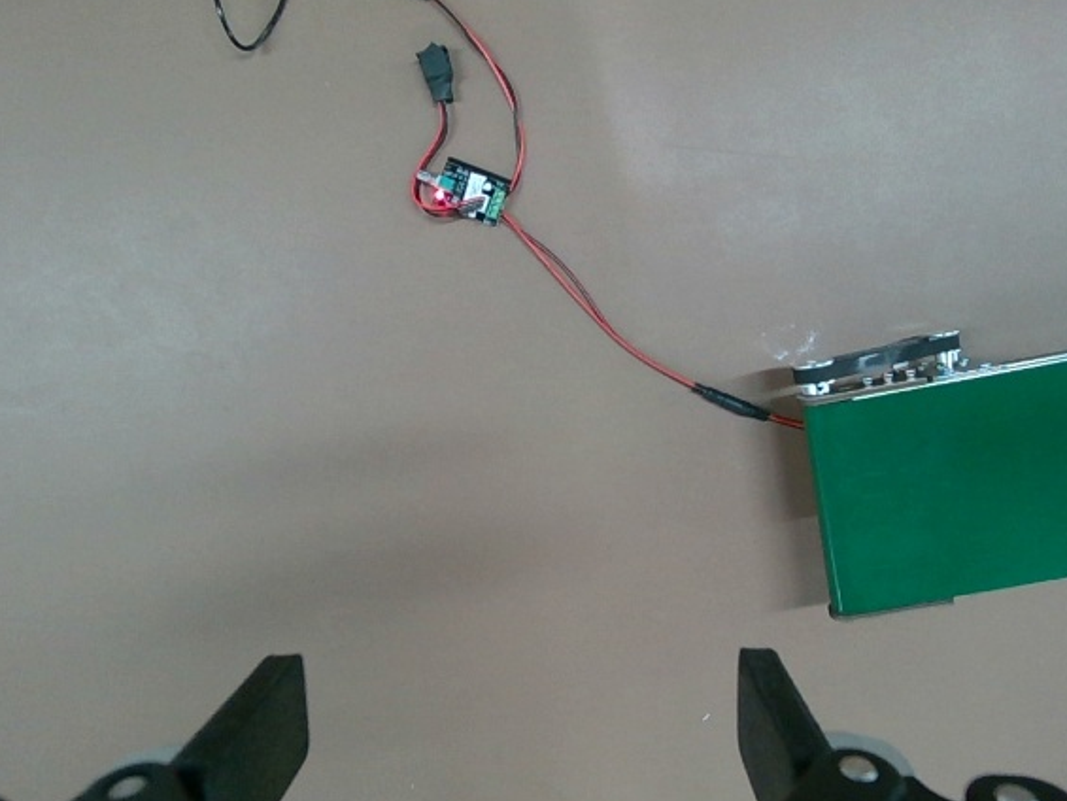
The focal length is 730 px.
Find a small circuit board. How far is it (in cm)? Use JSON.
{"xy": [473, 186], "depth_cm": 52.3}
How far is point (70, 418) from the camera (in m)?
0.565
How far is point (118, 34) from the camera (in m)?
0.524
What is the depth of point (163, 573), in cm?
58.1
